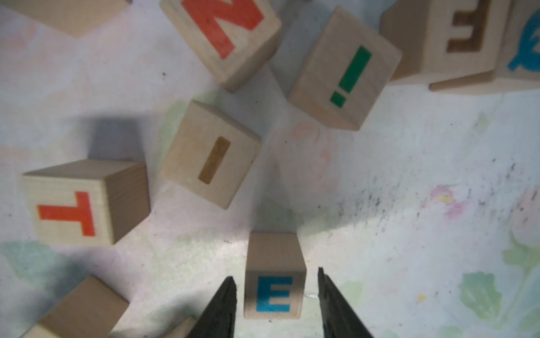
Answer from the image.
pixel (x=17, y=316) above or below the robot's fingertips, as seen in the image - Below
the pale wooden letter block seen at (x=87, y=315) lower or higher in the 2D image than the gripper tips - Lower
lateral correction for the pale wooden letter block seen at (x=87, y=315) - Left
